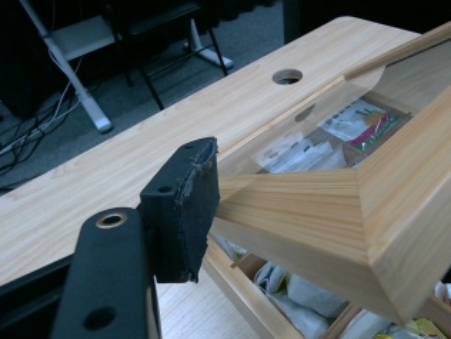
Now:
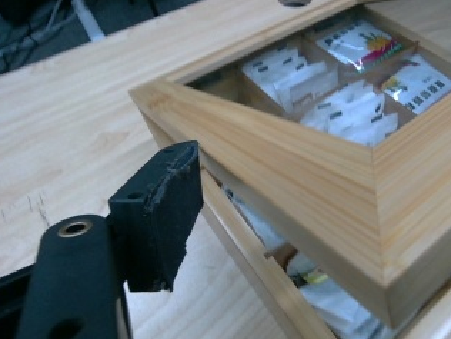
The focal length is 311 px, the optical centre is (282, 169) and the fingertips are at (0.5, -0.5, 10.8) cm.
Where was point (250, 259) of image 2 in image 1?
out of view
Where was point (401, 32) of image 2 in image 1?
[392, 104]
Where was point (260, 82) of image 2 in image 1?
[271, 168]
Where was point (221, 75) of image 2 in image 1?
[237, 167]
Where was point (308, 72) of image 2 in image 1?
[315, 152]
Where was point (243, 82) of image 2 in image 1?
[256, 171]
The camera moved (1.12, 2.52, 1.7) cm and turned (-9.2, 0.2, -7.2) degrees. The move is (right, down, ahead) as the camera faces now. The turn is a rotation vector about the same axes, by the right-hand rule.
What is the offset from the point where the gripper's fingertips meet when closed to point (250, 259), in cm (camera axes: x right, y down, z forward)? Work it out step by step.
In image 1: out of view, so can't triangulate
Depth by eye ≈ 15.7 cm
Right of the camera = (x - centre x) * depth / focal length = (250 - 282) * 15.7 / 311 = -1.6 cm
Down from the camera = (y - centre y) * depth / focal length = (259 - 169) * 15.7 / 311 = 4.5 cm
From the fingertips = (right, down, depth) - fingertips = (-1.6, 4.5, 15.7) - (0.5, -0.5, 10.8) = (-2.1, 5.0, 4.9) cm
Would the fingertips close on that exact spot? no
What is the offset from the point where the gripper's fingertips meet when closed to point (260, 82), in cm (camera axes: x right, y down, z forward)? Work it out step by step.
In image 1: (271, 168)
Lens distortion: small
Corrected for the turn = (271, 168) rotated by (9.2, -0.2, 7.2) degrees = (273, 116)
Shift in y = 116 - 82 = 34 px
Pixels from centre = 116 - 169 = -53 px
Depth = (focal length * move down - pixels from centre * move ahead) / shift = (311 * 2.52 - (-53) * 1.7) / 34 = (783.72 - (-90.1)) / 34 = 873.82 / 34 = 25.7 cm
Right of the camera = (x - centre x) * depth / focal length = (260 - 282) * 25.7 / 311 = -1.8 cm
Down from the camera = (y - centre y) * depth / focal length = (82 - 169) * 25.7 / 311 = -7.2 cm
From the fingertips = (right, down, depth) - fingertips = (-1.8, -7.2, 25.7) - (0.5, -0.5, 10.8) = (-2.3, -6.7, 14.9) cm
Would the fingertips close on that exact spot? no
